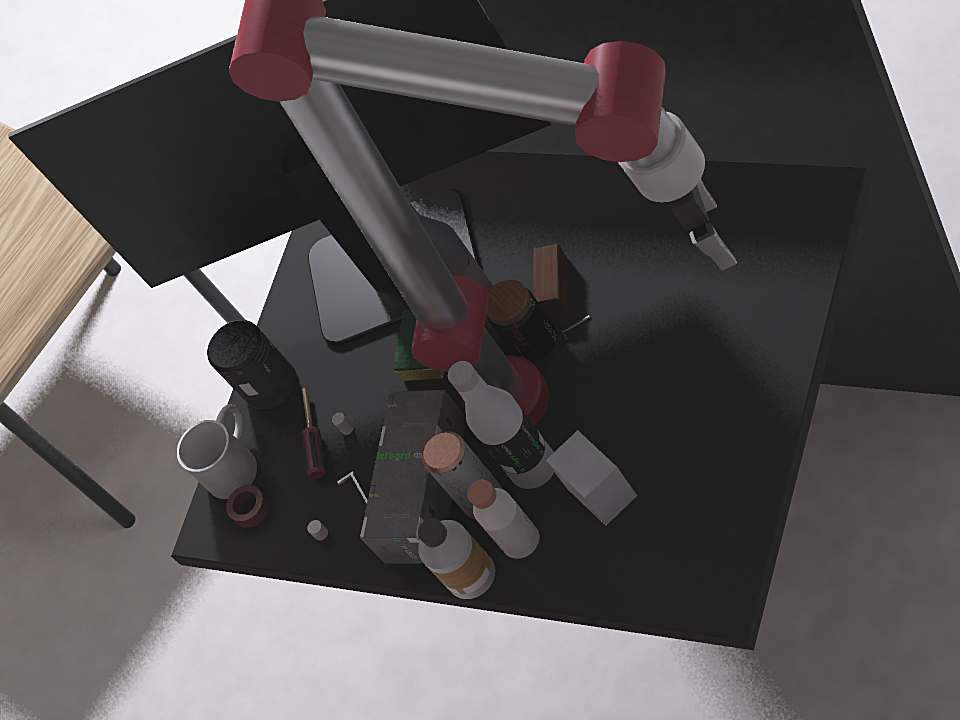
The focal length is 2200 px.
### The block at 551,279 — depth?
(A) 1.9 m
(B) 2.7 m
B

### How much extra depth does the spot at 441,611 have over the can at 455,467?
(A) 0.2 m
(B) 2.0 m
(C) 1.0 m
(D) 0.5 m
C

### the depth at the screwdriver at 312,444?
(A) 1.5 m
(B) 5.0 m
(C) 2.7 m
C

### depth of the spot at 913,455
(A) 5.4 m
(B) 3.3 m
B

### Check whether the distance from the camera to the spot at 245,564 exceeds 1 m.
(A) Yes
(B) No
A

